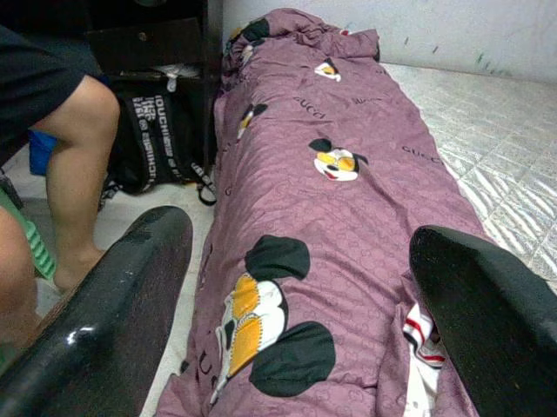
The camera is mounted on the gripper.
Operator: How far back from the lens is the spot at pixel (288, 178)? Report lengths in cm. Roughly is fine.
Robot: Somewhere near 67 cm.
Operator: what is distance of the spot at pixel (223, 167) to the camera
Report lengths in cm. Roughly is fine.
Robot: Close to 104 cm.
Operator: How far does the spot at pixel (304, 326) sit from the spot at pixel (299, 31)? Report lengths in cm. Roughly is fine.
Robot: The distance is about 106 cm.
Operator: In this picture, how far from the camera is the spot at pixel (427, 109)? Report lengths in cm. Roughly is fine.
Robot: It's roughly 105 cm from the lens.
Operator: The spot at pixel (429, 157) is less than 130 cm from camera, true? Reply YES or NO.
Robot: YES
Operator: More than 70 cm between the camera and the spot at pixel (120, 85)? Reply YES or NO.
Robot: YES
